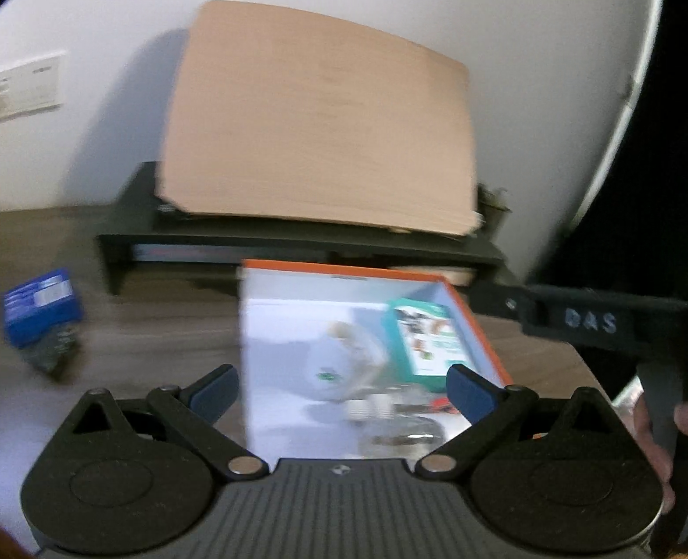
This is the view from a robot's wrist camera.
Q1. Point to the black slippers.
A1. No black slippers in view.

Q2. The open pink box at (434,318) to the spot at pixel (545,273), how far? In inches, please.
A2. Open pink box not visible.

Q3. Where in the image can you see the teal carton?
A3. (426,344)

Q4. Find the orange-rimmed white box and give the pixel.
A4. (471,322)

